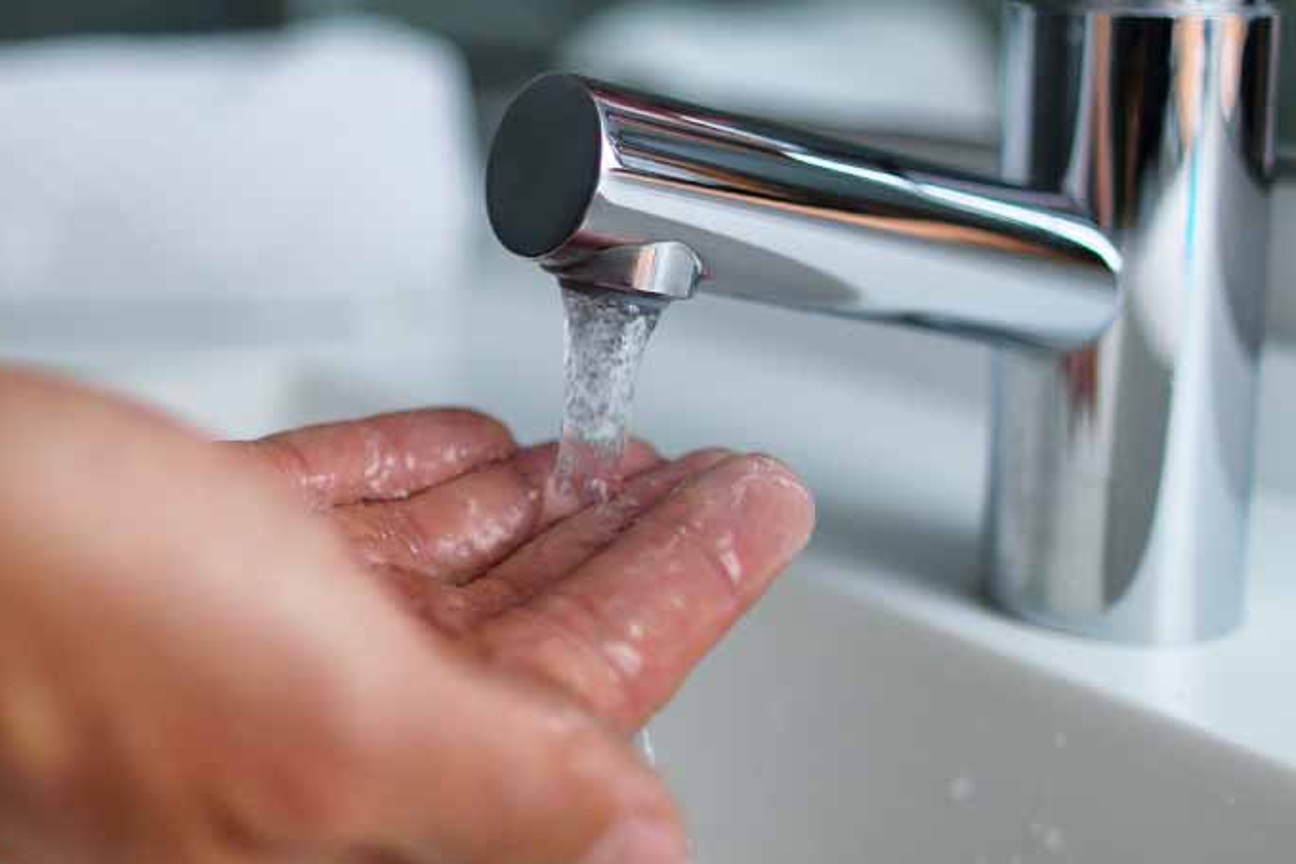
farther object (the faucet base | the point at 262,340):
The point at 262,340.
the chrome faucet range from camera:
53.2cm.
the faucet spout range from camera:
51.0cm.
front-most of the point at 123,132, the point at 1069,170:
The point at 1069,170.
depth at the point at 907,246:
52.4cm.
